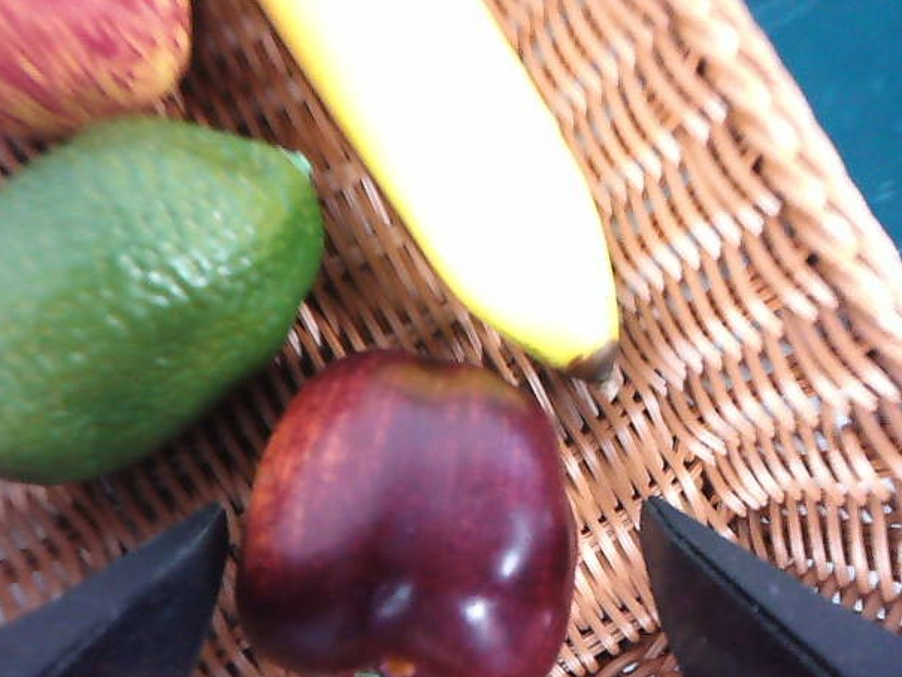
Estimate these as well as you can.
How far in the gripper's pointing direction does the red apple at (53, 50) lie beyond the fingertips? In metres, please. 0.025 metres.
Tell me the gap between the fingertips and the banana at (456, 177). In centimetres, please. 6.5 centimetres.
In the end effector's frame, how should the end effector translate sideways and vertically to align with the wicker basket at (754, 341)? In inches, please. 2.6 inches to the right, then 1.0 inches up.
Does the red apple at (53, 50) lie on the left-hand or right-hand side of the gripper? Left.
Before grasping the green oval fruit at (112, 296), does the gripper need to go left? Yes.
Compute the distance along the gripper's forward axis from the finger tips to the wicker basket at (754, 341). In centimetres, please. 2.8 centimetres.
